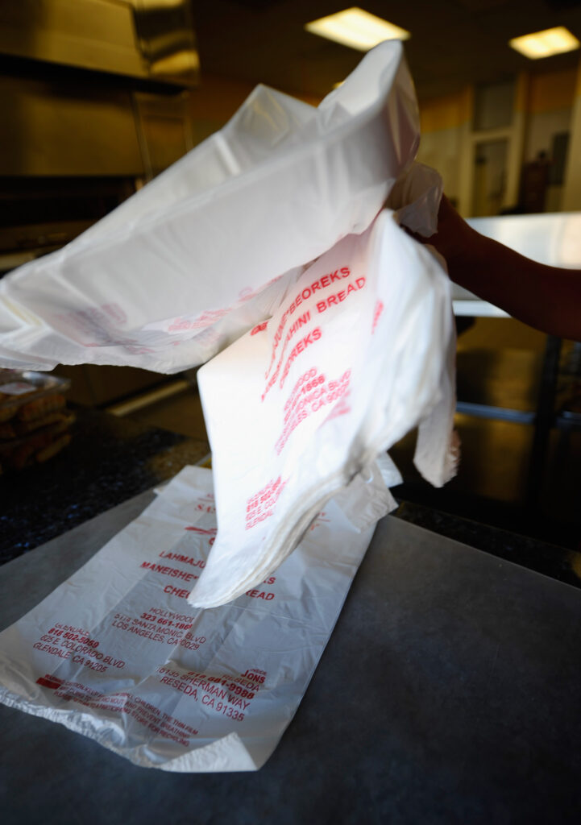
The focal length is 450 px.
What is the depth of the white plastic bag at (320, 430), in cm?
32.5
